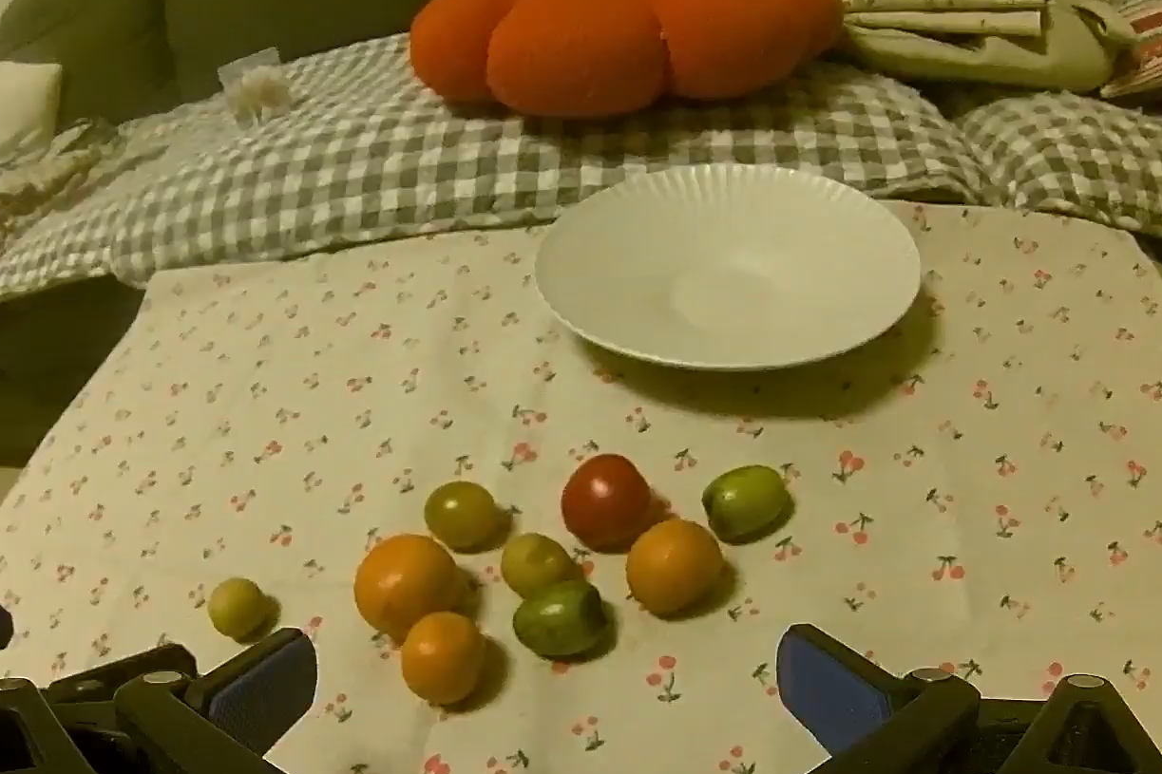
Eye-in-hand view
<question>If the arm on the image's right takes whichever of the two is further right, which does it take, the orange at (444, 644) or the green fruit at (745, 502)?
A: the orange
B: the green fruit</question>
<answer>B</answer>
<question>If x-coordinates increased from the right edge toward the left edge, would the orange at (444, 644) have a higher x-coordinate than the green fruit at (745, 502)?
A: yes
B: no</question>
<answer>A</answer>
